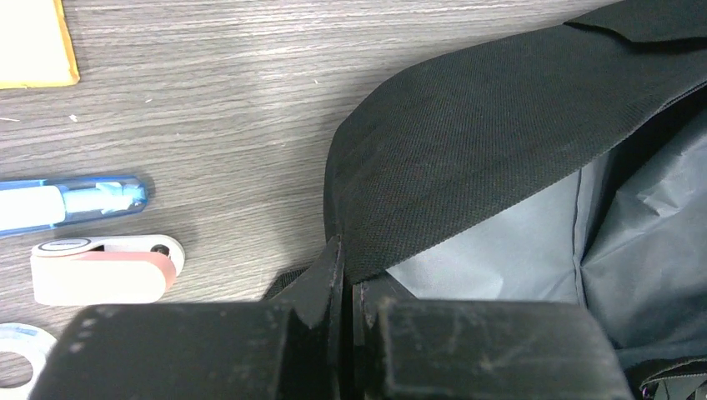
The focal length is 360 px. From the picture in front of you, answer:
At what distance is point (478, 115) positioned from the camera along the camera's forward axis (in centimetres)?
15.7

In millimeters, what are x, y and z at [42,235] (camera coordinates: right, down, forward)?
(-165, 18, 189)

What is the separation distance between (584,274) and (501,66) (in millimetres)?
186

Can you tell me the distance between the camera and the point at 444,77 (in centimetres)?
18.9

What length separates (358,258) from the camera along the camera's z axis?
0.108 metres

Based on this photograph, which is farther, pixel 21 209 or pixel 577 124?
pixel 21 209

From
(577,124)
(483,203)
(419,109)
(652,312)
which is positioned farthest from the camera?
(652,312)

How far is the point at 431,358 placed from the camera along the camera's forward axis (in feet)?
0.109

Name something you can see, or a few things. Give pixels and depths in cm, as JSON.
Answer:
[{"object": "student bag", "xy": [466, 150], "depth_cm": 13.8}, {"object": "table", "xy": [208, 84], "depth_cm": 20.0}]

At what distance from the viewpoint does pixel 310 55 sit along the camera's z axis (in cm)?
21.4

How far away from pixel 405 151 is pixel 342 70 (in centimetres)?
10.1

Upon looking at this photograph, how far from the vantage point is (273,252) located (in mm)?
227

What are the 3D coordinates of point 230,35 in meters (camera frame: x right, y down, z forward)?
(-0.068, -0.092, 0.199)

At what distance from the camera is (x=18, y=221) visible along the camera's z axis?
0.175m

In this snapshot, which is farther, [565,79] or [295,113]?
[295,113]

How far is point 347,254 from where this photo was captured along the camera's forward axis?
112 millimetres

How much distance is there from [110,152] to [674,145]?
0.327 metres

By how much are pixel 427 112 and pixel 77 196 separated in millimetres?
178
